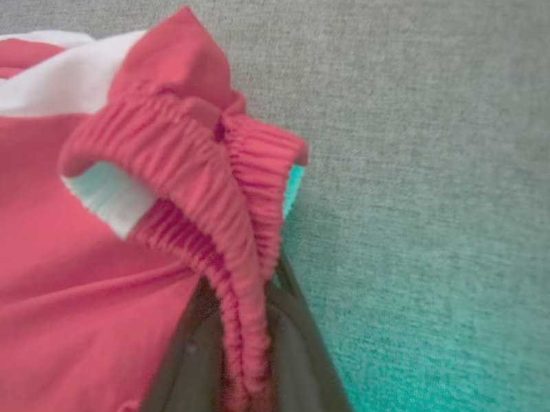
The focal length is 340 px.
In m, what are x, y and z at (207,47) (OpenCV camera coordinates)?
(-0.018, -0.043, 0.091)

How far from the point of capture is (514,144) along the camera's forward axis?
100 mm

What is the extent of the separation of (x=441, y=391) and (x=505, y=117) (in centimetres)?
7.7

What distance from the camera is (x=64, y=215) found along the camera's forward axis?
103 millimetres

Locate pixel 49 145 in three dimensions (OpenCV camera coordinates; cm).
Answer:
(-7.4, -2.0, 10.4)

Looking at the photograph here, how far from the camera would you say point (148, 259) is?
0.320 feet

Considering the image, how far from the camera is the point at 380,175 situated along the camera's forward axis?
4.06 inches

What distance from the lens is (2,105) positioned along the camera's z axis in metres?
0.10

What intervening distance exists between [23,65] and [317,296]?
5.34 inches

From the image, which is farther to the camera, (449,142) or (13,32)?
(13,32)

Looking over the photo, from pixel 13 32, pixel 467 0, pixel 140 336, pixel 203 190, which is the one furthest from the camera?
pixel 13 32

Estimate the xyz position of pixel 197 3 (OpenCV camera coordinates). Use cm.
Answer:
(-3.0, -7.9, 13.2)

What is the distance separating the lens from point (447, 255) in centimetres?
9.5

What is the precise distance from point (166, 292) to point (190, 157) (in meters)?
0.04

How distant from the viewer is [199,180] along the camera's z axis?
0.232 ft

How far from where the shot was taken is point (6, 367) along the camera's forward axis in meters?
0.09

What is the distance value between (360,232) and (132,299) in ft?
0.23

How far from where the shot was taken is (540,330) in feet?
0.29

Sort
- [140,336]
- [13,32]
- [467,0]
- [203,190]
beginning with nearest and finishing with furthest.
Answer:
1. [203,190]
2. [140,336]
3. [467,0]
4. [13,32]

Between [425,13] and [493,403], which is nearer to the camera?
[493,403]

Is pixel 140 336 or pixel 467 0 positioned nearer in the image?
pixel 140 336

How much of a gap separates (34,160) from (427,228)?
0.12m

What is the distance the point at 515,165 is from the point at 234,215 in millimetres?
80
